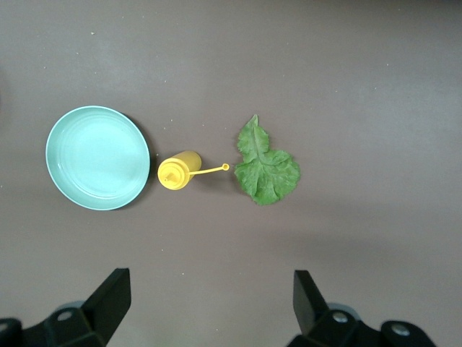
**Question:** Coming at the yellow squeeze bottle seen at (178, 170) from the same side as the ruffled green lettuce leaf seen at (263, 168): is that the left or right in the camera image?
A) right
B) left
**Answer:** A

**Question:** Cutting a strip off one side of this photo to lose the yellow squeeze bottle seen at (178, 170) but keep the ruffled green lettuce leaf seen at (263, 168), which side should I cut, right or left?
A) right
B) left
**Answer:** B

